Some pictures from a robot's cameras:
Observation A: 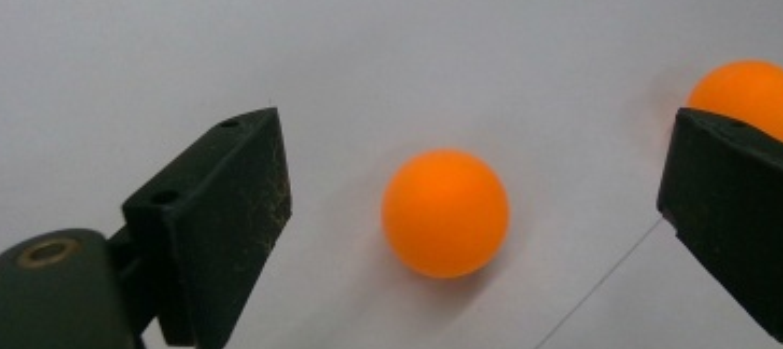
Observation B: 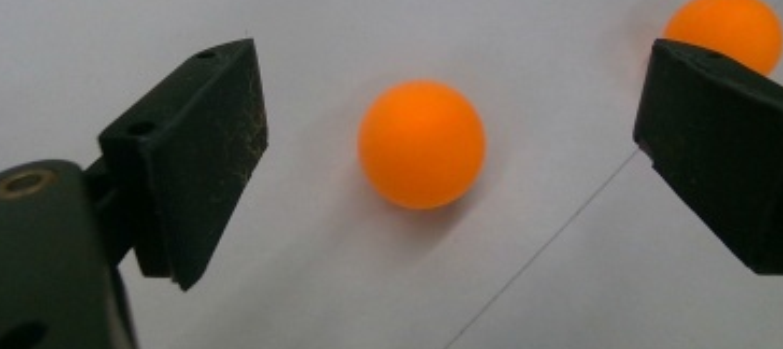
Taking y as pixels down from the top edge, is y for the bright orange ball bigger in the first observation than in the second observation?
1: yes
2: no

1

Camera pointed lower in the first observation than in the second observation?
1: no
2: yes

1

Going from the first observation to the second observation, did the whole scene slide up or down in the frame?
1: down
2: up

2

